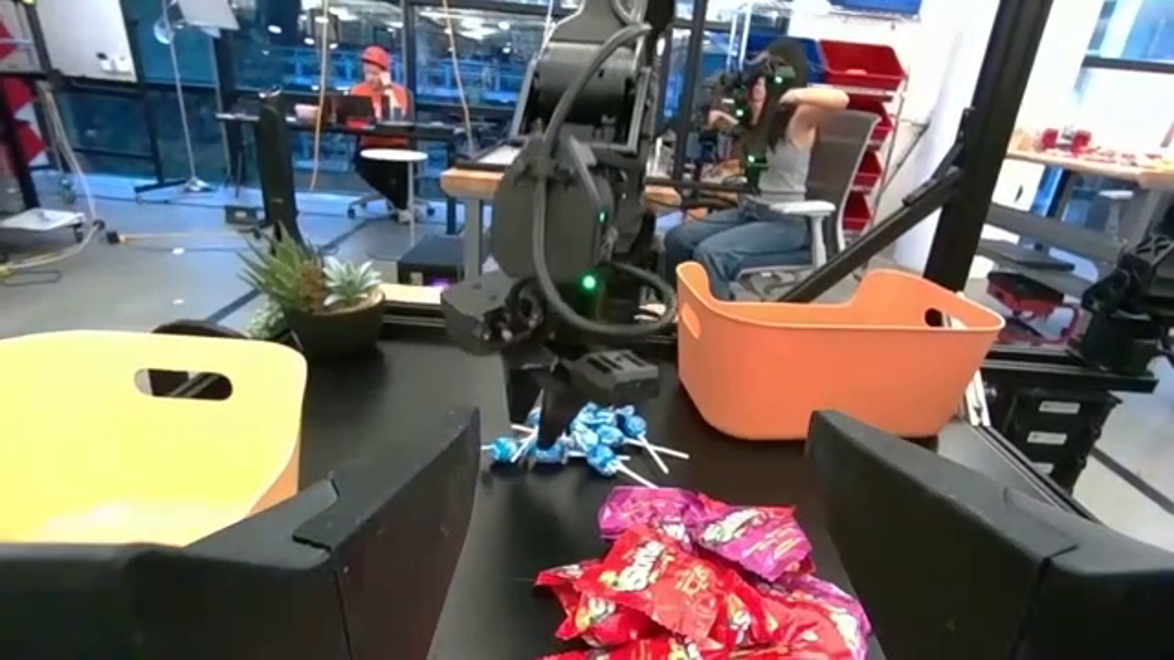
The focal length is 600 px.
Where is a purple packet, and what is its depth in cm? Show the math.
Pixel: (650, 506)
Endpoints: (600, 511), (688, 515)
Span in pixels = √((688 - 600)² + (515 - 511)²) = 88 px
Actual span ≈ 6.0 cm
Distance = focal length · actual span / span in pixels = 600 · 6.0 / 88 = 40.9 cm
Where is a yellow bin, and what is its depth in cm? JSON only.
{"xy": [132, 466], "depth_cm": 37.8}
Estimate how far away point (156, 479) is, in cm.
38.0
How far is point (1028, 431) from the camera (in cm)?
69.3
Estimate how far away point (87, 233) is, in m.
3.456
